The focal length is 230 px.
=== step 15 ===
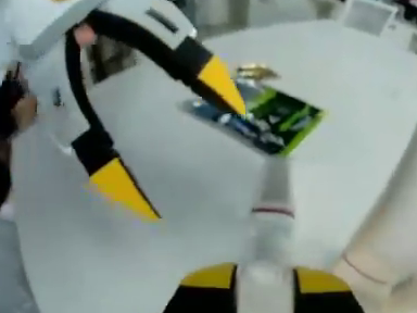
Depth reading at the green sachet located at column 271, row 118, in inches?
10.8 inches
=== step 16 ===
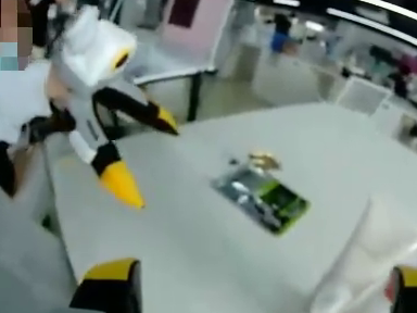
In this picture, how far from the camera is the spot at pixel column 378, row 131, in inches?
33.3 inches
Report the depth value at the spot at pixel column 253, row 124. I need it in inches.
26.8 inches
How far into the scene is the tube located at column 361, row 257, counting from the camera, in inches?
6.1 inches
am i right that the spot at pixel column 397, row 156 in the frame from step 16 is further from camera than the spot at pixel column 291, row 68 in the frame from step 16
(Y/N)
N
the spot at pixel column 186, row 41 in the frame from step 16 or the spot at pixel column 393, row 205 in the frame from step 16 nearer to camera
The spot at pixel column 393, row 205 in the frame from step 16
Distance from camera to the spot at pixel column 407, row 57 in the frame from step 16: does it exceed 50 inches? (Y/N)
Y
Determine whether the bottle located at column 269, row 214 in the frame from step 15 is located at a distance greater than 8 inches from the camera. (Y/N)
N
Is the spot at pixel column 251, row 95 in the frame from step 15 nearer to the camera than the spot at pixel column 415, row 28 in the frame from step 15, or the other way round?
The spot at pixel column 251, row 95 in the frame from step 15
